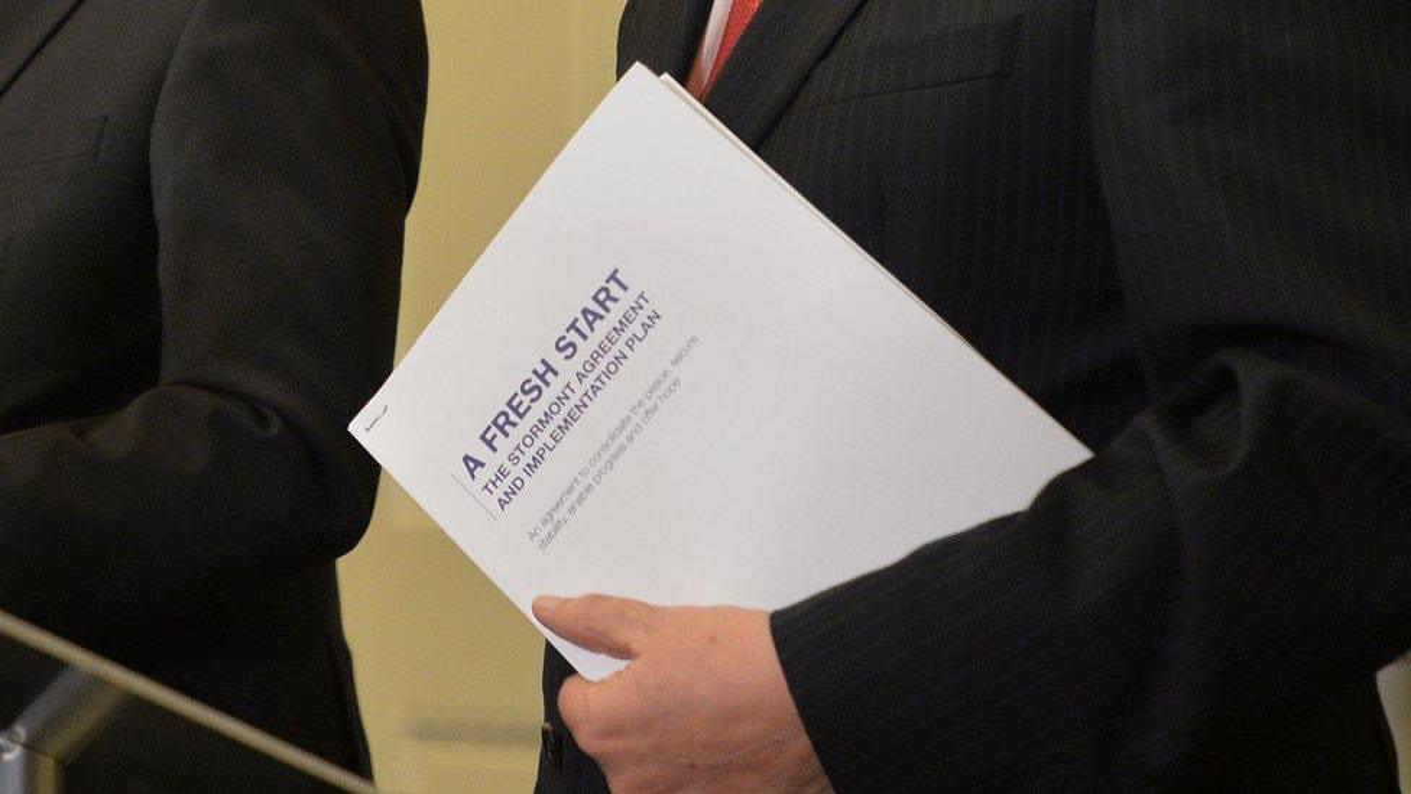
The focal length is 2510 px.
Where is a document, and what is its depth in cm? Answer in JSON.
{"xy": [691, 389], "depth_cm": 111.9}
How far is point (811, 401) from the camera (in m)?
1.116
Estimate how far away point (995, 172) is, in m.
1.192
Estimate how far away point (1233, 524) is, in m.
1.017
